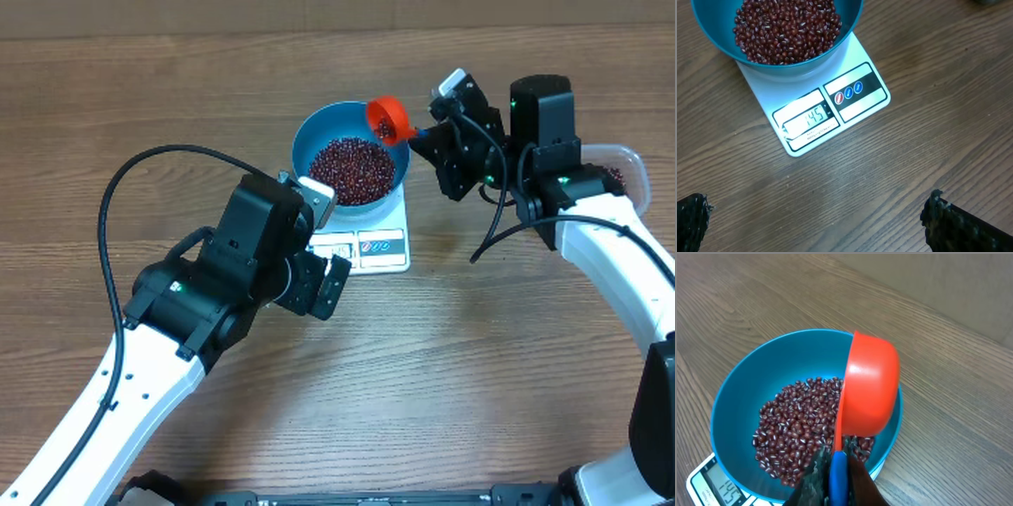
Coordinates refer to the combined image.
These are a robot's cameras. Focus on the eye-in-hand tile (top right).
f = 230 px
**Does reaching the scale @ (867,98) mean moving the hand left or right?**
Right

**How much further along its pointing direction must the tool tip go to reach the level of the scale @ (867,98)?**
21.0 centimetres

